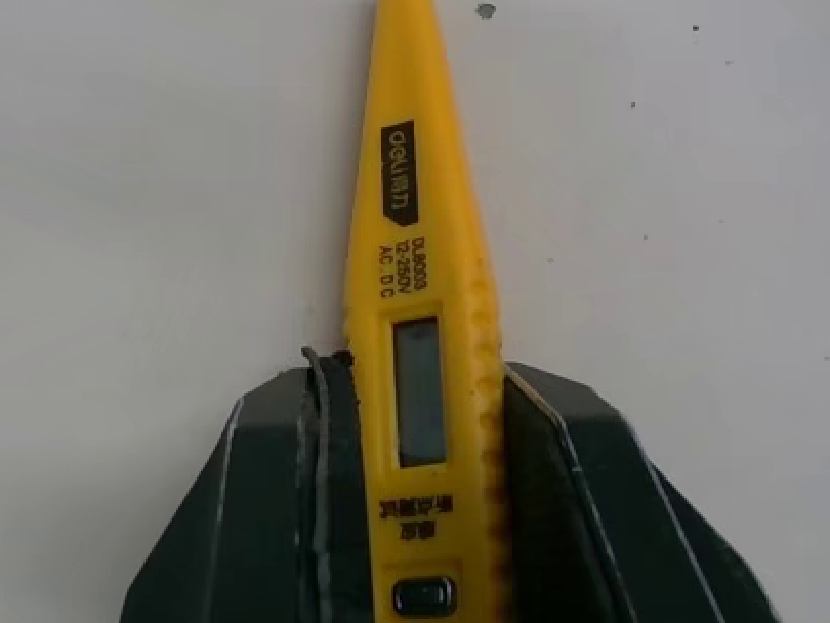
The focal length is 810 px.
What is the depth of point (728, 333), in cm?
10.4
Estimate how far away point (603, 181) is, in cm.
10.8
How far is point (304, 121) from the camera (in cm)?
11.0
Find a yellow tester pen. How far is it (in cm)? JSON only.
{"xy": [419, 294], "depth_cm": 9.4}
